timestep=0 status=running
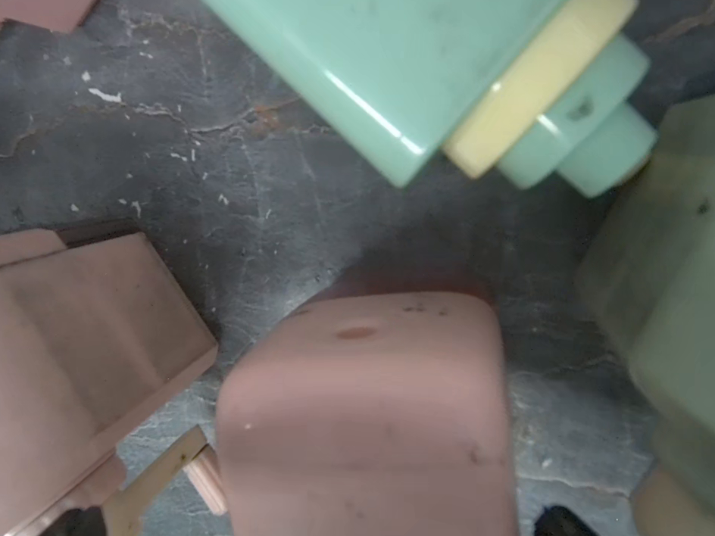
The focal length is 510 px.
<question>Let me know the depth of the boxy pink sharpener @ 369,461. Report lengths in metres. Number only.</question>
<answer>0.085</answer>
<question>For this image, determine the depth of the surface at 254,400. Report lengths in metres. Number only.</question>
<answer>0.091</answer>
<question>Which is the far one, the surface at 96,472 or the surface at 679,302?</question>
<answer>surface at 96,472</answer>
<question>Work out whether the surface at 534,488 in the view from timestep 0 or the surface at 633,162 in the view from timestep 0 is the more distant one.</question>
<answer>surface at 534,488 in the view from timestep 0</answer>
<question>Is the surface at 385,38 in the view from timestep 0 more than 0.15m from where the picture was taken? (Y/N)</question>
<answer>N</answer>
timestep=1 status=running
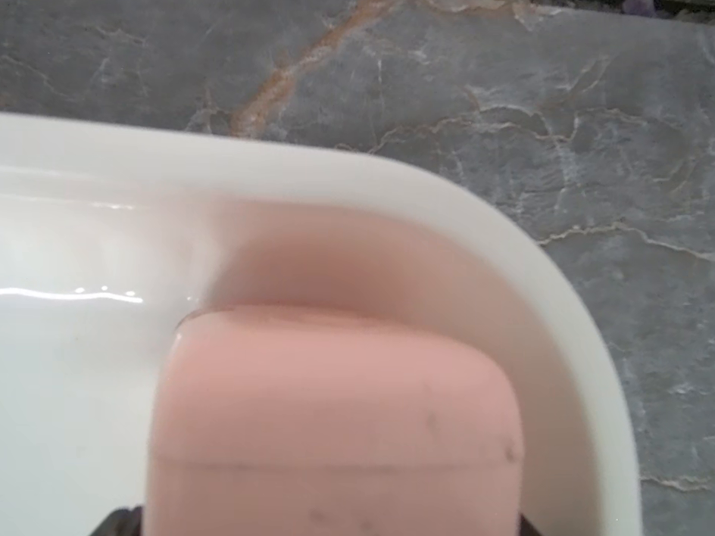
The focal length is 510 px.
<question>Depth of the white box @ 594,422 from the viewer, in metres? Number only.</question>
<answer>0.086</answer>
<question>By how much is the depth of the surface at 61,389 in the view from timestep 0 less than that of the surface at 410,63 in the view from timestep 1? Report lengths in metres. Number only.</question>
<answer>0.042</answer>
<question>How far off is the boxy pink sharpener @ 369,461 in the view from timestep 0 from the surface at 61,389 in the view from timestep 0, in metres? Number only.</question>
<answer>0.076</answer>
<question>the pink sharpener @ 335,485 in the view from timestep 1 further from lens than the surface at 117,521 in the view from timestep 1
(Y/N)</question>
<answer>N</answer>
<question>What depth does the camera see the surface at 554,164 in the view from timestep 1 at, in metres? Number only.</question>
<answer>0.168</answer>
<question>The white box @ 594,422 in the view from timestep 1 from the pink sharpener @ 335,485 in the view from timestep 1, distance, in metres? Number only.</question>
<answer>0.045</answer>
